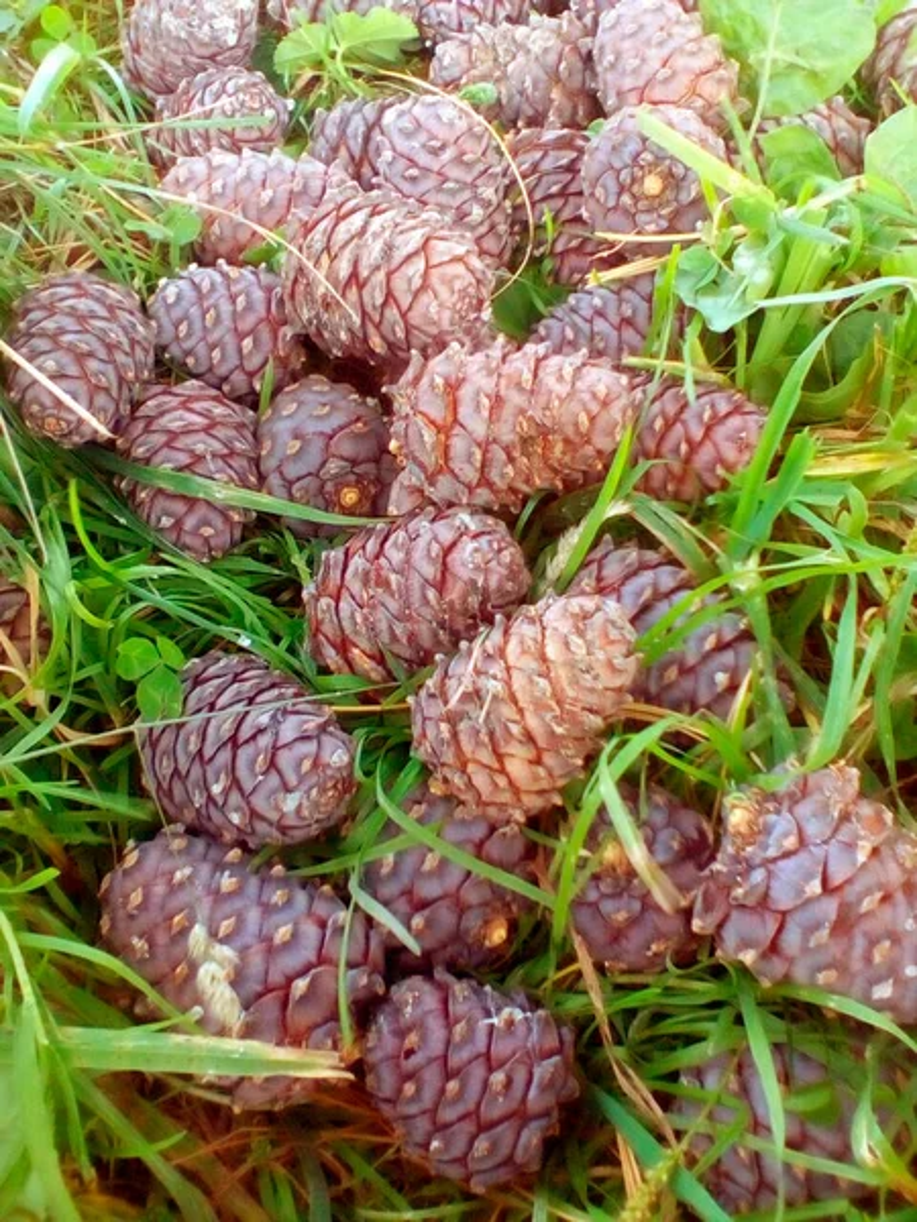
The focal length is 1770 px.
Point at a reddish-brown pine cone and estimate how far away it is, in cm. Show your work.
Pixel: (241, 950)
Opposite edges: (117, 866), (359, 1019)
Size in the image = sqrt((359 - 117)**2 + (1019 - 866)**2) = 286 px
Real size ~ 7.8 cm
Depth = focal length * real size / size in the image = 1770 * 7.8 / 286 = 48.3 cm
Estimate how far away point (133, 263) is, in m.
0.604
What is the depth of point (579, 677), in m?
0.462
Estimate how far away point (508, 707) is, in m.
0.467
